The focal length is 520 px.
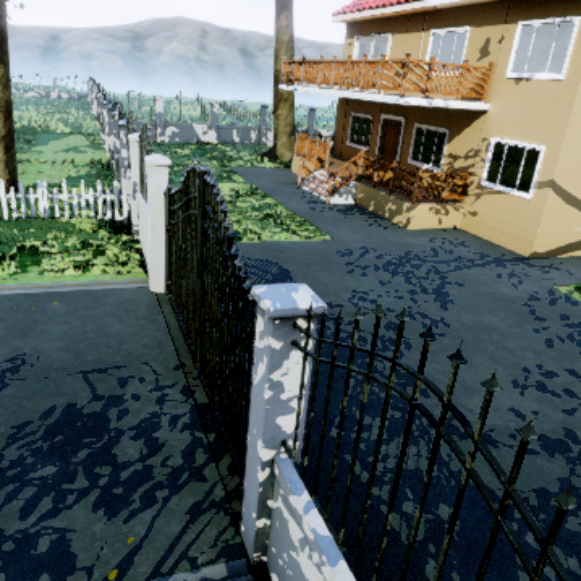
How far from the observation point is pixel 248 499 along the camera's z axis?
14.8 feet

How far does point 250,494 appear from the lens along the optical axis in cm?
445

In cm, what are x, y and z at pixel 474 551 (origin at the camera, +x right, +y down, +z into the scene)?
(174, 248, 495)

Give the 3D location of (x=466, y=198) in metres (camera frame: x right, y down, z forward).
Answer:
(5.55, -2.90, 16.71)

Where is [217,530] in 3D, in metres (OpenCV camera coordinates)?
(-0.69, 2.26, 4.81)

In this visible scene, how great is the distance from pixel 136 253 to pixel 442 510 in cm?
901

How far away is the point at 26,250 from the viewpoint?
11485mm

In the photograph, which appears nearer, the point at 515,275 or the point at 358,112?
the point at 515,275

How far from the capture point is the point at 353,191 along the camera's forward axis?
1912cm

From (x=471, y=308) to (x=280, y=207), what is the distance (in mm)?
8324

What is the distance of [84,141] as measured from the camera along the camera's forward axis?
1088 inches

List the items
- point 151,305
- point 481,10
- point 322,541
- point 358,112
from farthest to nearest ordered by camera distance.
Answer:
point 358,112, point 481,10, point 151,305, point 322,541

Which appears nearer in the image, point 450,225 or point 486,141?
point 486,141

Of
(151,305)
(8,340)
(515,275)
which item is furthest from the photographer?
(515,275)

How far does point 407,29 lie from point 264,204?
842 cm

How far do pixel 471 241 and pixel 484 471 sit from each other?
34.9ft

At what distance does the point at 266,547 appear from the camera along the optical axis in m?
4.51

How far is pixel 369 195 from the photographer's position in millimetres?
18296

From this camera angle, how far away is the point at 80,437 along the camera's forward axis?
19.0 feet

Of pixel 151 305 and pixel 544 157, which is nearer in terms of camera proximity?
pixel 151 305

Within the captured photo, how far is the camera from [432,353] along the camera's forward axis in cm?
866

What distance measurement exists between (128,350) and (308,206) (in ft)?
37.9

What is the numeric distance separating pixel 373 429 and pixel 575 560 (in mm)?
2426
